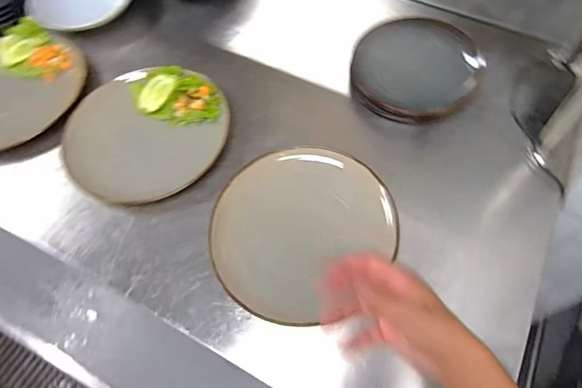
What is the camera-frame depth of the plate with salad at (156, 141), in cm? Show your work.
Edges: (61, 136), (228, 135)
Actual size parallel to the image plane ≈ 27.6 cm
Apparent size = √((228 − 61)² + (136 − 135)²) = 167 px
Focal length ≈ 420 px
Distance from the camera = focal length × actual size / apparent size = 420 × 27.6 / 167 = 69.4 cm
